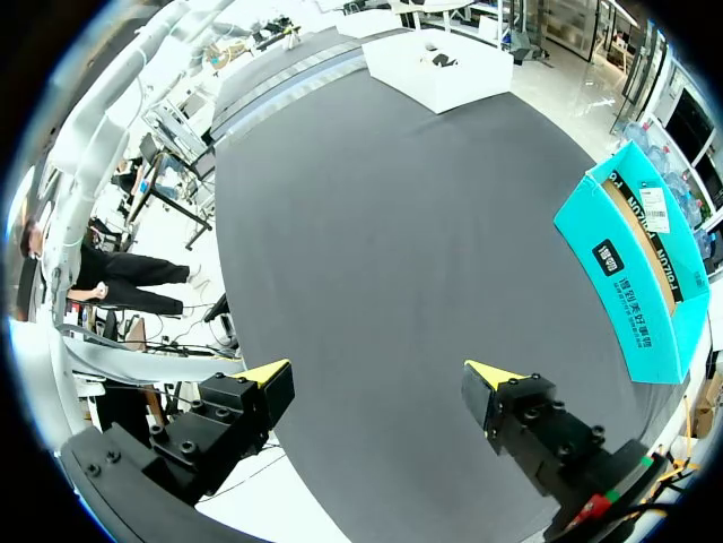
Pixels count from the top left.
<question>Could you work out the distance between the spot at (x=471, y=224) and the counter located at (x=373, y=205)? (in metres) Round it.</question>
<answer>0.19</answer>
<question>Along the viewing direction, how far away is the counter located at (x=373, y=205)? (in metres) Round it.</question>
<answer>0.46</answer>
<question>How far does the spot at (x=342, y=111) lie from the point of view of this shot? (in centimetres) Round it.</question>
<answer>58</answer>
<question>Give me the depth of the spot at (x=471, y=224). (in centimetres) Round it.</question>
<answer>40</answer>
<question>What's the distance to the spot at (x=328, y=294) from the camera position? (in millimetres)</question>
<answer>424</answer>
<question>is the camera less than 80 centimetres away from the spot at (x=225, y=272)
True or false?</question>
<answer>true</answer>
